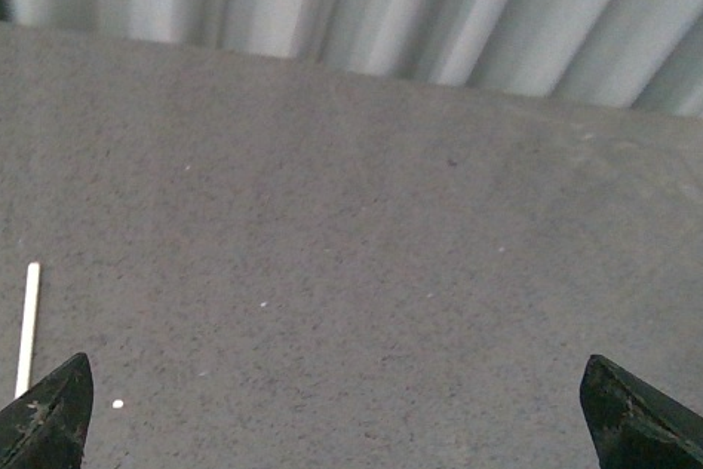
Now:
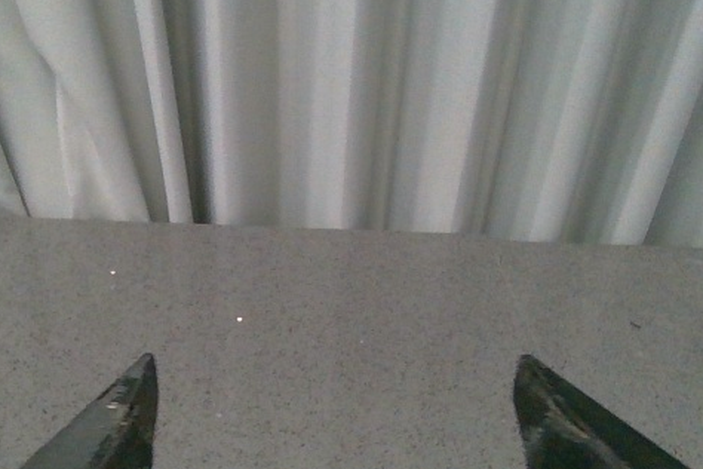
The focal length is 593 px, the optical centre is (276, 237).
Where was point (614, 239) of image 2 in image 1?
[442, 78]
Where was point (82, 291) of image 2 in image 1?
out of view
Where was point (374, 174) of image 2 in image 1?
out of view
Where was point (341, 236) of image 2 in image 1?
[169, 51]
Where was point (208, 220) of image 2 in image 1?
[6, 16]
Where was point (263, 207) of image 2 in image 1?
[76, 7]
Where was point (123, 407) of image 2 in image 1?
on the gripper
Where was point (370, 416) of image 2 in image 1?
[194, 247]
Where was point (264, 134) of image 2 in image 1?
out of view
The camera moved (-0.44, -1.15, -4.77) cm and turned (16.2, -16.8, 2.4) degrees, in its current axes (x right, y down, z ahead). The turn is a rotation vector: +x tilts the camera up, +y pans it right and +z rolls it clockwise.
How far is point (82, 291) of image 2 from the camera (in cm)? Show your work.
Same point in image 1: out of view, so can't triangulate
Depth ≈ 59.9 cm
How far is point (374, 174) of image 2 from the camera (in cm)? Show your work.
Same point in image 1: out of view, so can't triangulate
Depth ≈ 71.4 cm
